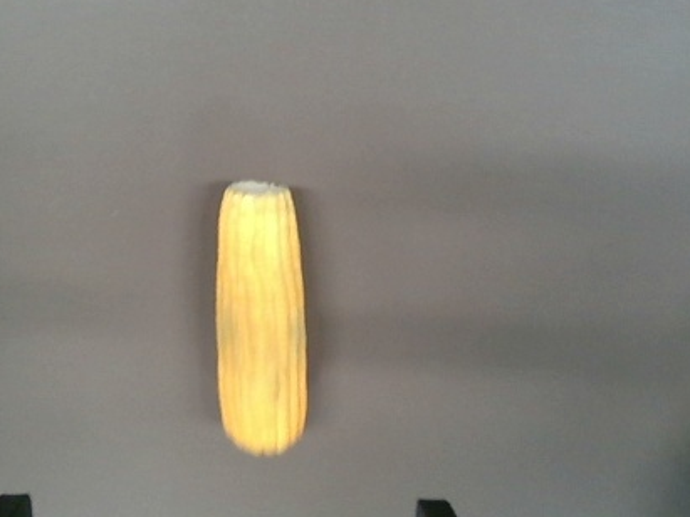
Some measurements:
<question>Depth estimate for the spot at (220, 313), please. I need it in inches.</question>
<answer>13.6 in</answer>
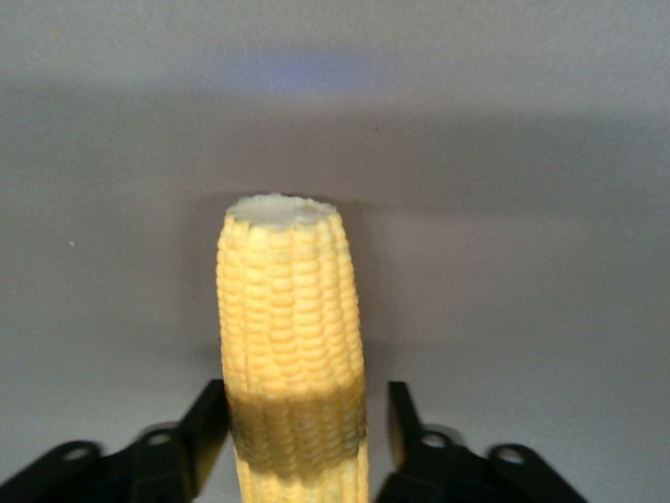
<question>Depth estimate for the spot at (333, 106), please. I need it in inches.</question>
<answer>4.9 in</answer>
